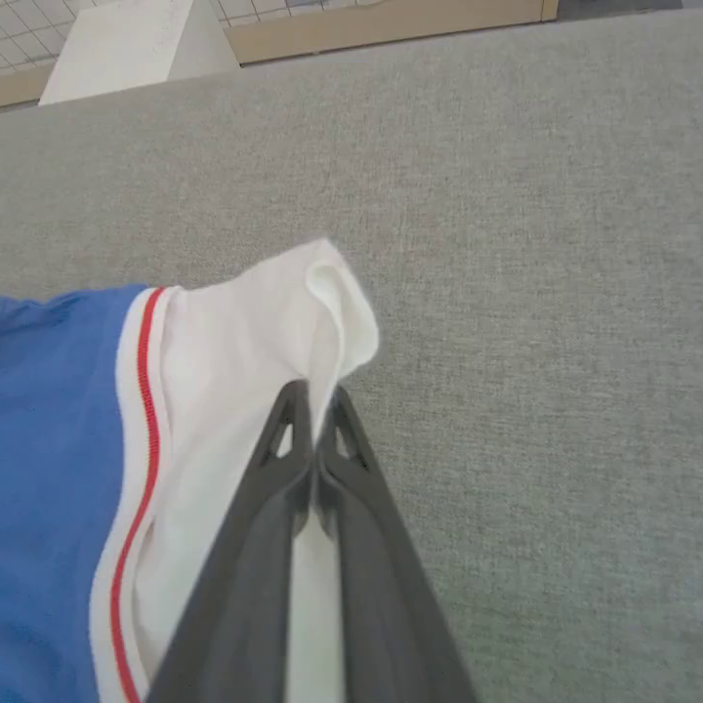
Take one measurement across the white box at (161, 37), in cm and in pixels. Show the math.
True size ~ 25.2 cm
Edge pixels: (58, 57), (220, 26)
Apparent size = sqrt((220 - 58)**2 + (57 - 26)**2) = 165 px
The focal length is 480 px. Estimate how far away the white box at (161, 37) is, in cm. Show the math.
Distance from the camera = focal length * true size / apparent size = 480 * 25.2 / 165 = 73.3 cm
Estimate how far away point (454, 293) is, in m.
0.17
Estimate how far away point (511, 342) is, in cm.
15.4
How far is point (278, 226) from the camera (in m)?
0.20
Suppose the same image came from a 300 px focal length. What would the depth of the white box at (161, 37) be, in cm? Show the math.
Distance from the camera = focal length * true size / apparent size = 300 * 25.2 / 165 = 45.8 cm
